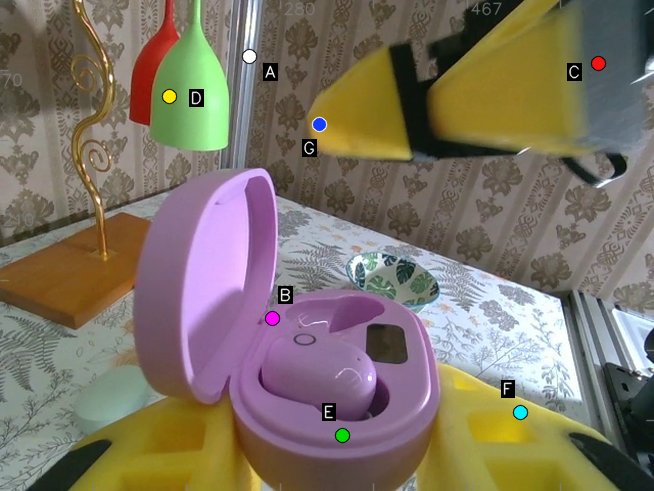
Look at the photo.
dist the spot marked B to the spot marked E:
3.8 centimetres
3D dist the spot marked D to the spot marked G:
28.1 centimetres
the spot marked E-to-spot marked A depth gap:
72.1 centimetres
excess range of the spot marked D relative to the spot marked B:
30.4 centimetres
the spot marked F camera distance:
6.7 centimetres
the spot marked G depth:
18.2 centimetres
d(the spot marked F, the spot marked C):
9.7 centimetres
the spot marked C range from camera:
10.8 centimetres
